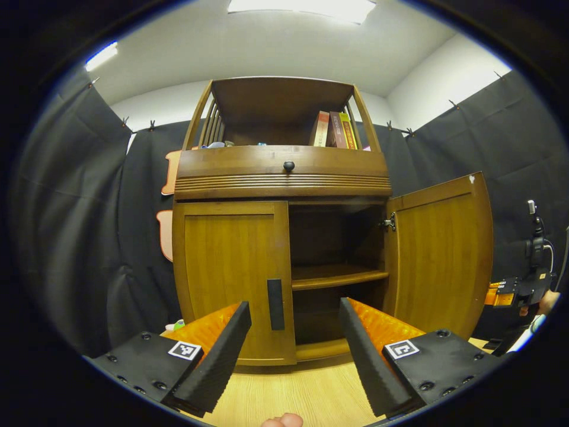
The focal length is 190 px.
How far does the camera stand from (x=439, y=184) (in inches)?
10.33

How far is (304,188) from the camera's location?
0.42m

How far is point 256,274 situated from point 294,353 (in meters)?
0.28

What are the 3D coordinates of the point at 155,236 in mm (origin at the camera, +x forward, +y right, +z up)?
(847, -698, -135)

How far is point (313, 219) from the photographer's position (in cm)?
74.6

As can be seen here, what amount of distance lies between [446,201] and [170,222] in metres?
1.06

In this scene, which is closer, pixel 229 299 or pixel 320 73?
pixel 229 299

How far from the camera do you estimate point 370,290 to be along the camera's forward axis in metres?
0.52

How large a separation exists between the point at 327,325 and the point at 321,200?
574 mm

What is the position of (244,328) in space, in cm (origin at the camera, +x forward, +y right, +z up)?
(12.2, -3.3, -10.2)

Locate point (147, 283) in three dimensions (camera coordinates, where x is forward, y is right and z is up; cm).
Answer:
(79.0, -77.6, -43.5)

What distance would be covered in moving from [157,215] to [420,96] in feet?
7.71

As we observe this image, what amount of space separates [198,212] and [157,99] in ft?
6.96

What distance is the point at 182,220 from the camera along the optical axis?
0.39 metres

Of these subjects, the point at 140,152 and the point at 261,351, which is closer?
the point at 261,351

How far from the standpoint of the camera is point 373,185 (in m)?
0.43

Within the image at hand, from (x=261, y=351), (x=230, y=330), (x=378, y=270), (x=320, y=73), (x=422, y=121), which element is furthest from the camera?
(x=320, y=73)

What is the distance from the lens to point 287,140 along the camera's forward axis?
848mm

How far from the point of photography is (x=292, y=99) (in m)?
0.68

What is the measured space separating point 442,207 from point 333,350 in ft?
1.78

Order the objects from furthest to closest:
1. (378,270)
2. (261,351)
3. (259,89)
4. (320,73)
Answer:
(320,73) → (259,89) → (378,270) → (261,351)

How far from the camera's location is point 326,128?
0.62 metres

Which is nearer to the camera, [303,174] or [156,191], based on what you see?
[303,174]
